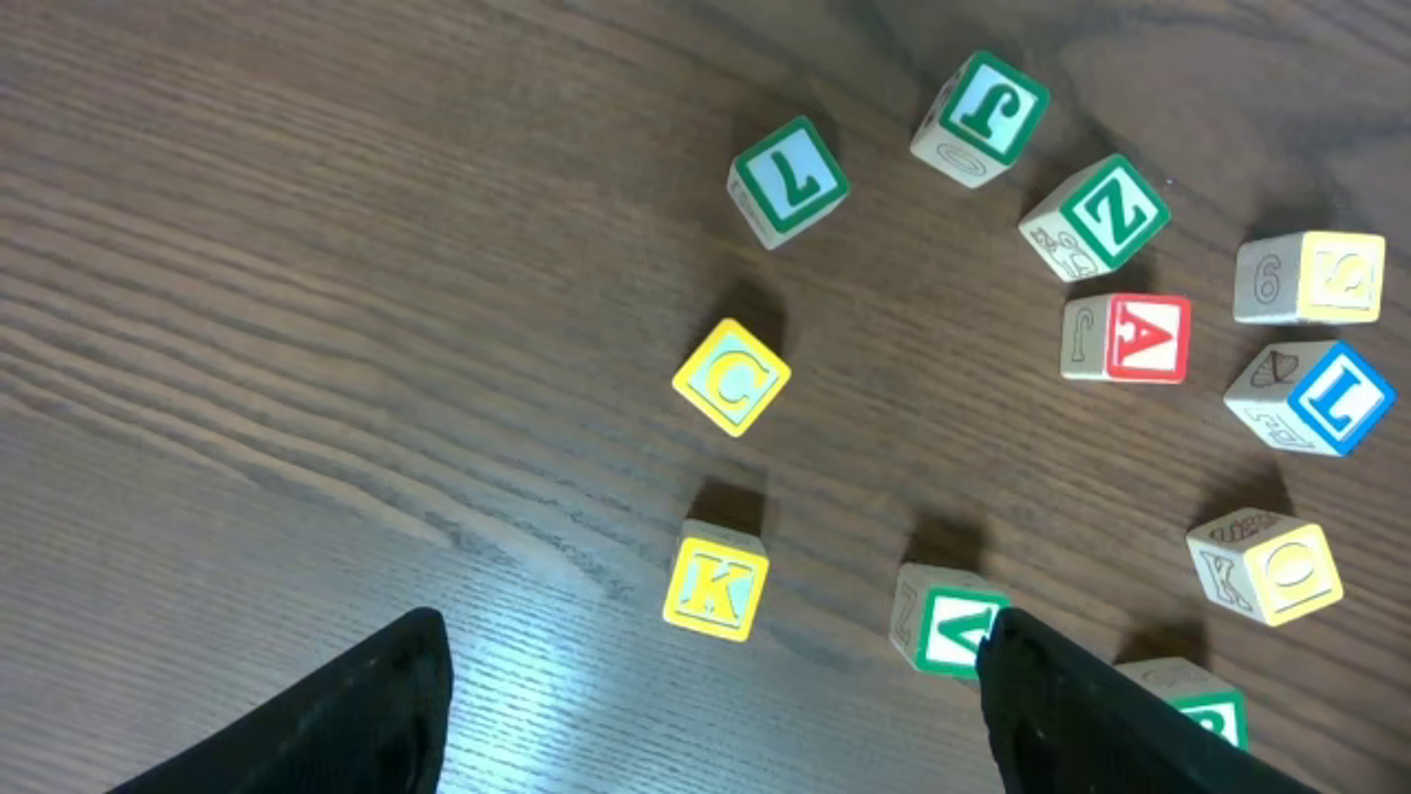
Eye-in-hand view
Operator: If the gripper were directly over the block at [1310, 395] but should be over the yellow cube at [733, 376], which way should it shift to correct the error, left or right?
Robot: left
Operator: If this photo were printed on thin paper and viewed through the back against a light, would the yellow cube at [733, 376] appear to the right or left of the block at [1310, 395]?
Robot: right
